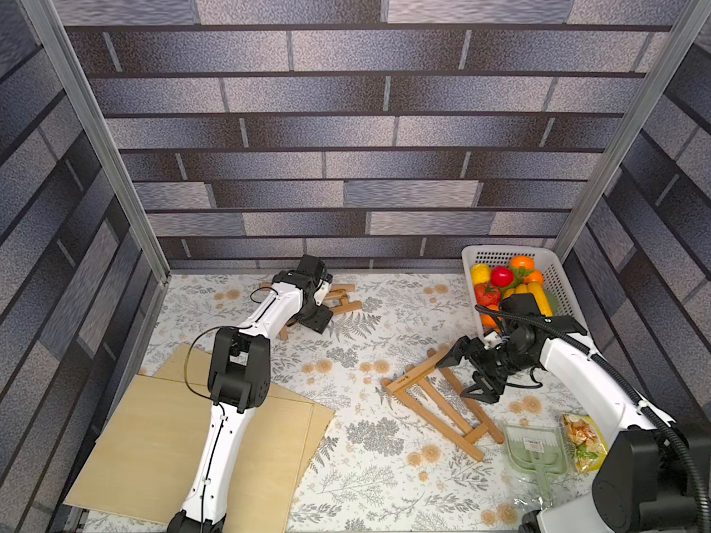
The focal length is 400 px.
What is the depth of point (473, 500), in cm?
82.6
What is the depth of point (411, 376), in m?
0.965
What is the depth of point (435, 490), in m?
0.839
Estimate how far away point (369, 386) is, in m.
0.998
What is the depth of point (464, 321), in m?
1.120
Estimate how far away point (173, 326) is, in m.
1.109
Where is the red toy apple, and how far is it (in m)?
(502, 276), 1.090 m
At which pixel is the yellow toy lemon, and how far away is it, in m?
(480, 274), 1.140 m
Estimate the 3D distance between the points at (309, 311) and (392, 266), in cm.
40.7
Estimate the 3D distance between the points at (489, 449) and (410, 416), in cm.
18.4
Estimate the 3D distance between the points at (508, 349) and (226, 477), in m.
0.536
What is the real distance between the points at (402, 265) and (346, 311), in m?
0.273
